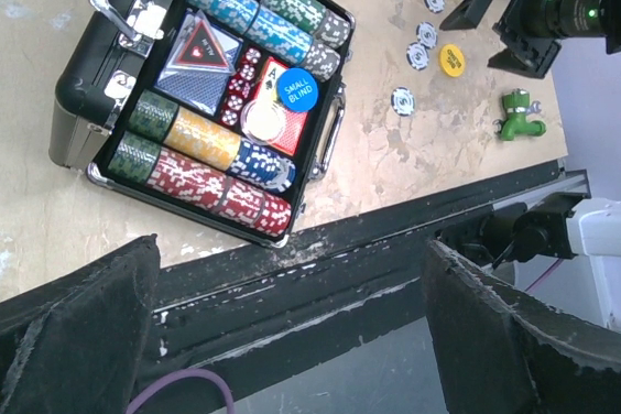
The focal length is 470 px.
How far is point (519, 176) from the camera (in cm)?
77.2
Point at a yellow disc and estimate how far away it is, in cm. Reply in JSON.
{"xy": [453, 61], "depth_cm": 71.1}
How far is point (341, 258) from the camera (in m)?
0.569
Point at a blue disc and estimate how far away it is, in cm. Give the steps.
Pixel: (296, 87)
Opposite edges: (282, 74), (313, 105)
Size in pixels = √((313 - 282)² + (105 - 74)²) = 44 px
Real size ≈ 4.8 cm
Distance from the camera = focal length · real size / size in pixels = 470 · 4.8 / 44 = 51.3 cm
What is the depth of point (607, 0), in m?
0.438
